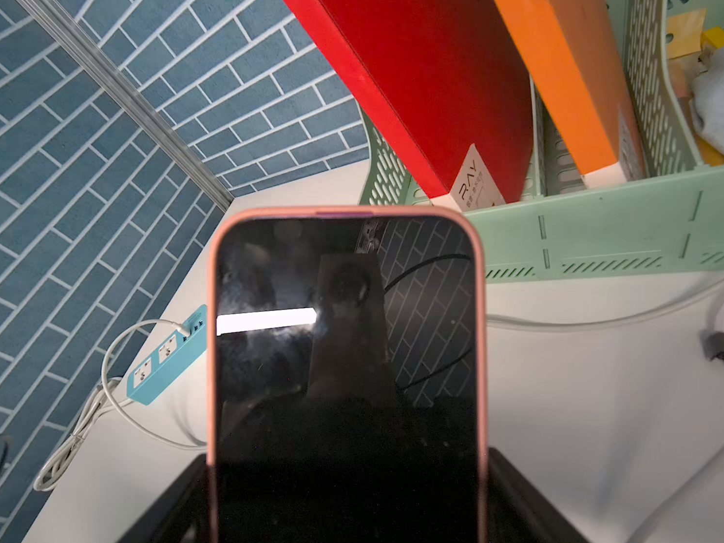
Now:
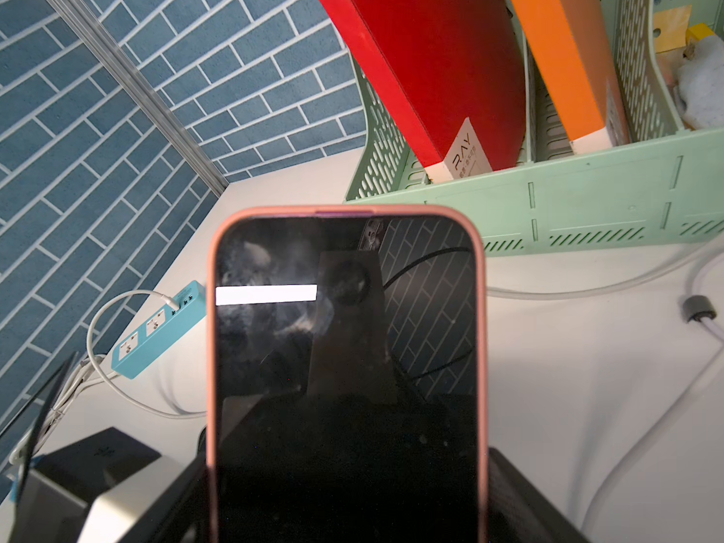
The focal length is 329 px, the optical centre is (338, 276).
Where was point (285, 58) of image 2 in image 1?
[284, 76]
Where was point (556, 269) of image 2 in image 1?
[569, 298]
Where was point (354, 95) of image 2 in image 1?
[355, 109]
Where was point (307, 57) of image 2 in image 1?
[306, 74]
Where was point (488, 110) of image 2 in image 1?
[494, 136]
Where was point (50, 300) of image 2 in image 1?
[65, 328]
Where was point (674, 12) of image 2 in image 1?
[687, 16]
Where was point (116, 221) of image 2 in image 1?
[124, 244]
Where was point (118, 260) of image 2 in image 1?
[128, 282]
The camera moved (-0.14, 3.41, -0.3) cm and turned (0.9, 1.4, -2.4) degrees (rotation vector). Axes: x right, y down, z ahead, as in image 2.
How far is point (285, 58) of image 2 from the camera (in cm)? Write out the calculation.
Match in image 1: (284, 76)
Lens distortion: small, but non-square pixels can throw off triangulation
Depth by eye: about 53.0 cm
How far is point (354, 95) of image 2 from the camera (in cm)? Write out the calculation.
Match in image 1: (355, 109)
Lens distortion: small, but non-square pixels can throw off triangulation
Depth by eye: about 53.7 cm
